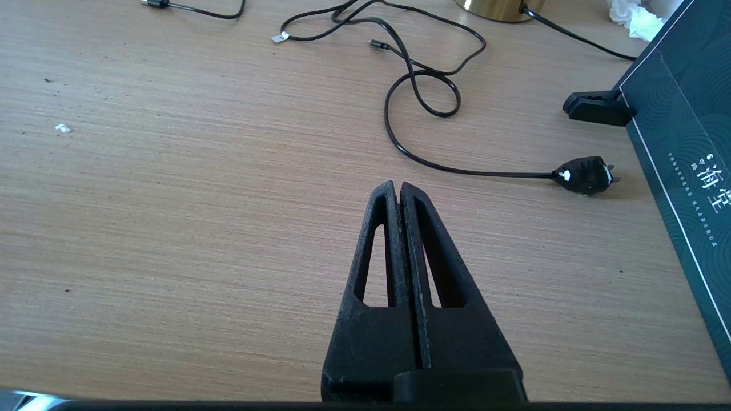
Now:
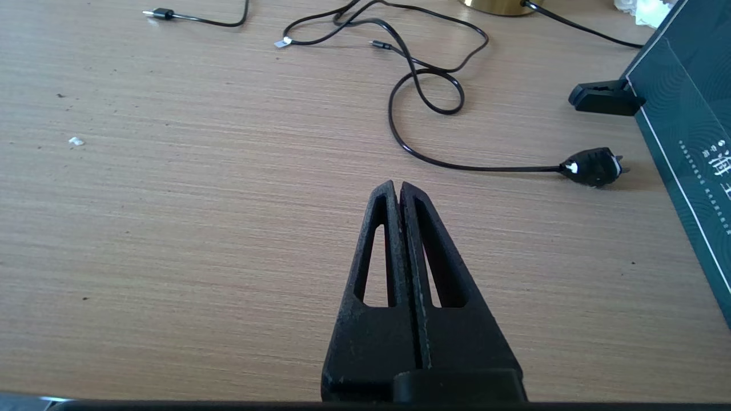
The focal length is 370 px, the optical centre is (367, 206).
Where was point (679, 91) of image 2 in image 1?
[670, 103]
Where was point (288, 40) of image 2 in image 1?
[285, 35]
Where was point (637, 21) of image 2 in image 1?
[631, 34]
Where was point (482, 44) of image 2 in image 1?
[480, 48]
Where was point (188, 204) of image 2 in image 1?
[177, 197]
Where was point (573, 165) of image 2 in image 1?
[566, 173]
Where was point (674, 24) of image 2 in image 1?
[667, 38]
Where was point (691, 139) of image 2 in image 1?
[681, 152]
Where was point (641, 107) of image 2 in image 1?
[632, 118]
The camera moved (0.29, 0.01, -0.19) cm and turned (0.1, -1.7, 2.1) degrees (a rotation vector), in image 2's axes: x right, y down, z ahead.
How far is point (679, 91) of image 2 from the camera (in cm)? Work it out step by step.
In image 1: (670, 103)
Lens distortion: small
With the camera's turn undone = (670, 103) rotated by (-0.1, 1.7, -2.1) degrees = (685, 90)
Disparity in x = 685 − 679 = 6 px, too small to triangulate
Estimated depth ≈ 31.7 cm
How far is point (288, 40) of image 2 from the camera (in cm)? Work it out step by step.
In image 1: (285, 35)
Lens distortion: small
With the camera's turn undone = (285, 35) rotated by (-0.1, 1.7, -2.1) degrees = (290, 40)
Disparity in x = 290 − 288 = 2 px, too small to triangulate
Estimated depth ≈ 39.5 cm
